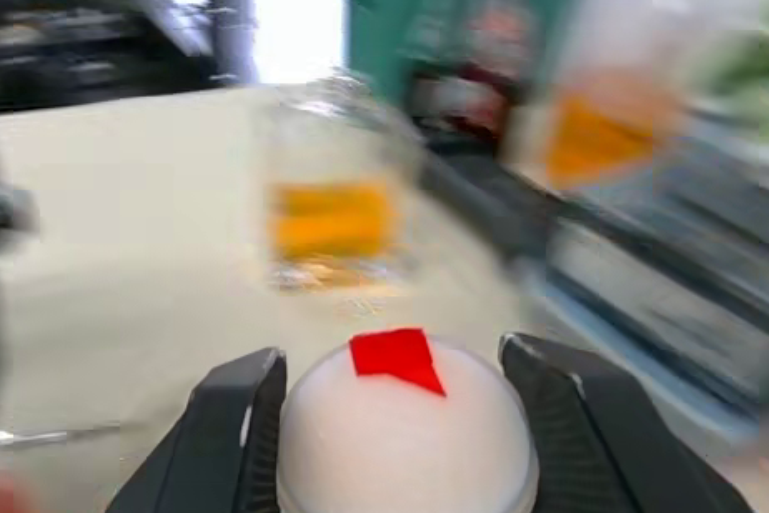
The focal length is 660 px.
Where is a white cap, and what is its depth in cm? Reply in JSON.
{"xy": [405, 453], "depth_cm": 8.0}
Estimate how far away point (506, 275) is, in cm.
49.2
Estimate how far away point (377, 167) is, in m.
0.41
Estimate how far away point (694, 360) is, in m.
0.36
